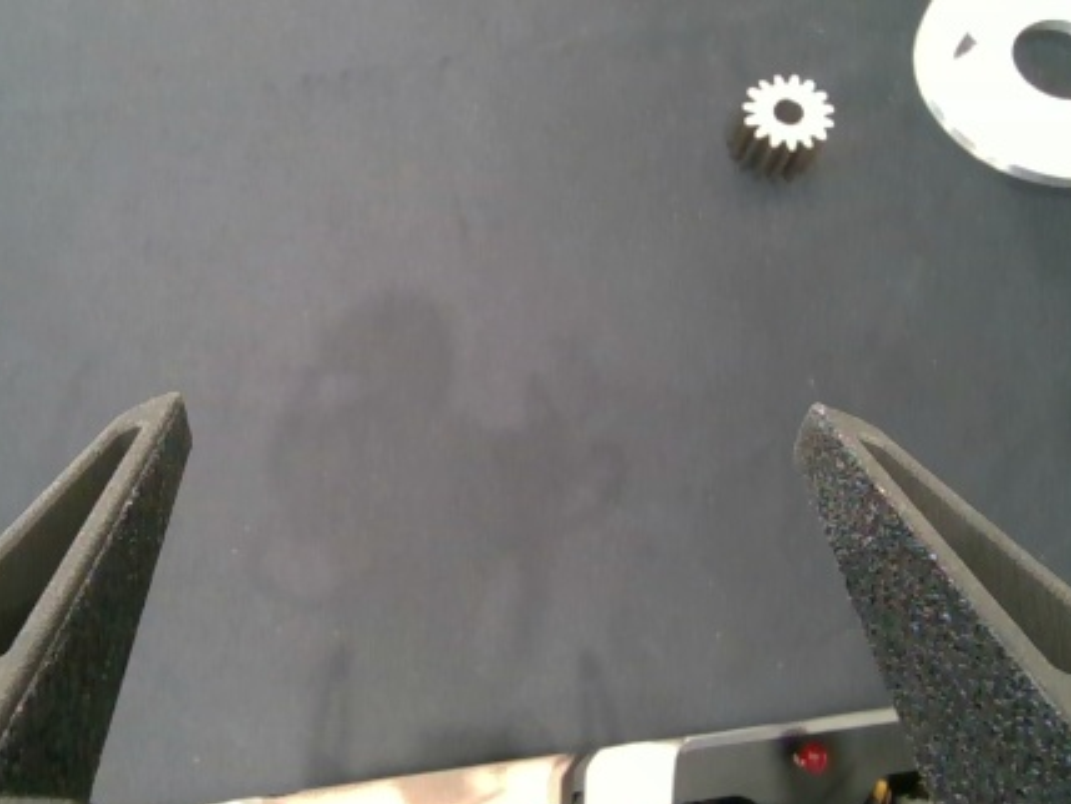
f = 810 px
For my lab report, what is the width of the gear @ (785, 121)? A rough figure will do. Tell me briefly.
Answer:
Roughly 4 cm.
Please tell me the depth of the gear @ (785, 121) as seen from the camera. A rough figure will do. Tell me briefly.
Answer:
I'd estimate 40 cm.
